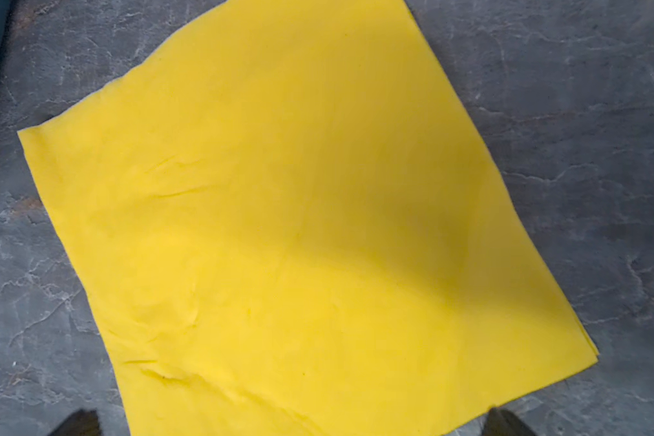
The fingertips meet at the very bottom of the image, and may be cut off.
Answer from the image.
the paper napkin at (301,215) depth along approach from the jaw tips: 10.4 centimeters.
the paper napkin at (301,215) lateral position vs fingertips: 0.8 centimeters right.
